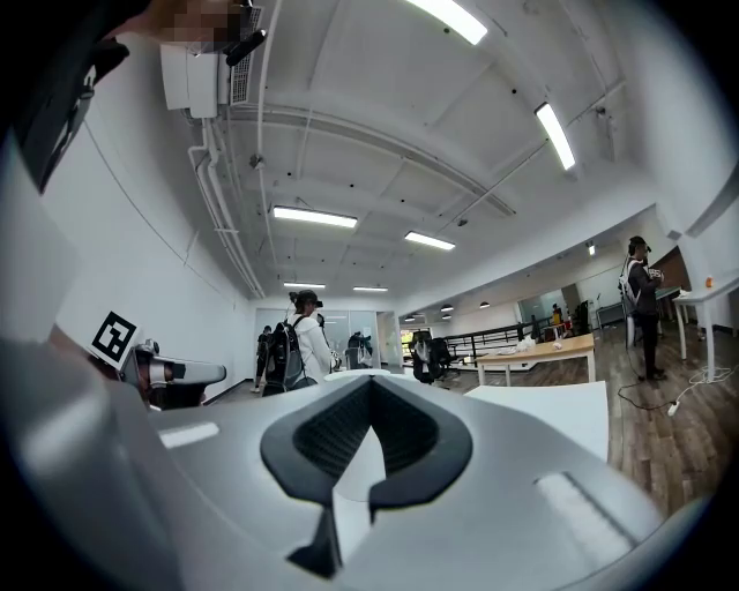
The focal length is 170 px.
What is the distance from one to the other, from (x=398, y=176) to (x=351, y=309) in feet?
13.68

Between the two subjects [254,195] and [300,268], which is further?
[300,268]

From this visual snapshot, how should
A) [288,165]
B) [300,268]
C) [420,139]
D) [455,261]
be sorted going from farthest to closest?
[300,268], [455,261], [288,165], [420,139]

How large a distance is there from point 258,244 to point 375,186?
125.79 inches

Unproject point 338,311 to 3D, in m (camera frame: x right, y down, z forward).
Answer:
(-1.089, 0.632, 5.444)

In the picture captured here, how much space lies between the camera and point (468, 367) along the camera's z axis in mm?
3995

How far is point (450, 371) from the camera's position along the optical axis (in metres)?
4.25

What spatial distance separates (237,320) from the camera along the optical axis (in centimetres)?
374.6

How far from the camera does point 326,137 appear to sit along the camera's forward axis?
1.73 m

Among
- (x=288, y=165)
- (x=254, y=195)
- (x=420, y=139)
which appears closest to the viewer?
(x=420, y=139)

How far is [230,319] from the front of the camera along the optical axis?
330.5 centimetres

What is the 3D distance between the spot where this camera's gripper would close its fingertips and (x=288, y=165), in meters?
2.95

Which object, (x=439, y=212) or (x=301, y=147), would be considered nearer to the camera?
(x=301, y=147)

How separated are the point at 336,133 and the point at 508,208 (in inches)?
134.36

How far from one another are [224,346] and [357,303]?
393.5 cm

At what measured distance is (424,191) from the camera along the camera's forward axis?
2.76m

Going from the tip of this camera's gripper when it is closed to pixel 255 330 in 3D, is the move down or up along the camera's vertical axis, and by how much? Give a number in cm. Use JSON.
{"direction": "down", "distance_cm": 116.5}

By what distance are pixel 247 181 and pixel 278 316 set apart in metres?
4.05

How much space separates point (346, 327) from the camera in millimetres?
5319

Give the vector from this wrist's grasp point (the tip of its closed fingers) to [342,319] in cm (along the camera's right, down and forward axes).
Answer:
(-96.1, 82.6, 526.6)

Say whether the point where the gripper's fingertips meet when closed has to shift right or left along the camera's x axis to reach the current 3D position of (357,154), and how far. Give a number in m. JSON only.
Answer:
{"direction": "left", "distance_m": 0.210}

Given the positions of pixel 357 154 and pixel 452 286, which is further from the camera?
pixel 452 286

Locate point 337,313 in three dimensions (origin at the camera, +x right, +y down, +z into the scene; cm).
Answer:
(-112.1, 70.2, 541.1)

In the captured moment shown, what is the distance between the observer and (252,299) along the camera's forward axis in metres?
4.89

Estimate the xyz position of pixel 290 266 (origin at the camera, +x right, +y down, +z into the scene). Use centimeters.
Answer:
(-261.8, -79.8, 517.3)

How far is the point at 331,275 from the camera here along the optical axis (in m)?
5.79

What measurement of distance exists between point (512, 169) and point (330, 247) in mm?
4237
